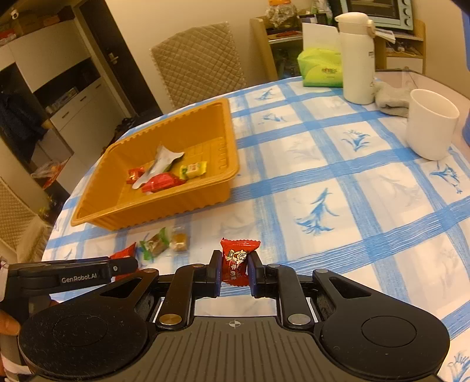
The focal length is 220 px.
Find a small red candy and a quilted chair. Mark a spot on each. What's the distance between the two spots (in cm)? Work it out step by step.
Small red candy: pixel (236, 259), depth ~ 13.2 cm
Quilted chair: pixel (200, 62), depth ~ 95.4 cm
Gap in the image plane ~ 78.3 cm
Depth gap = 95.4 - 13.2 = 82.2 cm
Total distance = sqrt(gap in the image plane**2 + depth gap**2) = sqrt(78.3**2 + 82.2**2) = 113.5 cm
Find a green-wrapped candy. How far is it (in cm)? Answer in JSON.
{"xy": [154, 245], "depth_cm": 26.6}
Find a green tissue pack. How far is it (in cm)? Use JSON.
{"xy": [322, 68], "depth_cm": 39.4}
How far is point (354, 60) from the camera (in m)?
0.29
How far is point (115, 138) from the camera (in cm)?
245.4
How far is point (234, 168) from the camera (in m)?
0.23
